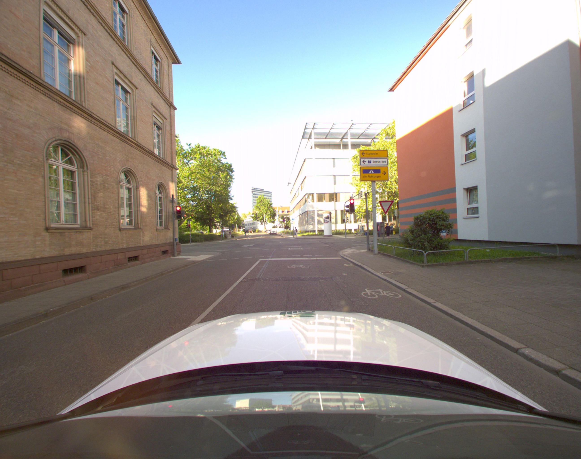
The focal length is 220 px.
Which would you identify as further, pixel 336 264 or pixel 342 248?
pixel 342 248

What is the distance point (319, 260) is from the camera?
1081cm

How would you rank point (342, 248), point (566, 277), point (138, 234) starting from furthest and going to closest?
point (342, 248) > point (138, 234) > point (566, 277)

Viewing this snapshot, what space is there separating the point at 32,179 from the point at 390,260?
12.0m

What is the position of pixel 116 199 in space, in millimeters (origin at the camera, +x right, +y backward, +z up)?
(-7568, -9231, 1202)

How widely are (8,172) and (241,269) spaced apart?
6775 millimetres

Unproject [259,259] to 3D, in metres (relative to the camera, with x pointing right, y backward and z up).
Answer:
(-1.84, -11.52, -1.63)

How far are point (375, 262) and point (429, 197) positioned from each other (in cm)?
779

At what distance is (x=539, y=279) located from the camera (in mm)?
5169

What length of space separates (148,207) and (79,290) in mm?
6398

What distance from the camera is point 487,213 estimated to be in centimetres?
1012

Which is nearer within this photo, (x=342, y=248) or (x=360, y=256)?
(x=360, y=256)

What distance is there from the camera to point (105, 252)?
8479 millimetres

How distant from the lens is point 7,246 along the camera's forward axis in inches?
212

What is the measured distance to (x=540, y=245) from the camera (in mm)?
8304

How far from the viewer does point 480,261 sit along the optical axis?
7.52 m

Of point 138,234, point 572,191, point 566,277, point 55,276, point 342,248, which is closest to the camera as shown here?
point 566,277

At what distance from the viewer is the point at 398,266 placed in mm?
7927

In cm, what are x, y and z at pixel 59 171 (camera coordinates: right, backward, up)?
(-767, -709, 183)

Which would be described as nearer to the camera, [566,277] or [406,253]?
[566,277]

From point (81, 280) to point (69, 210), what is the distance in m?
2.41

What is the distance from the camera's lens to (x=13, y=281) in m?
5.42

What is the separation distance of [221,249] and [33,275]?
1369 centimetres
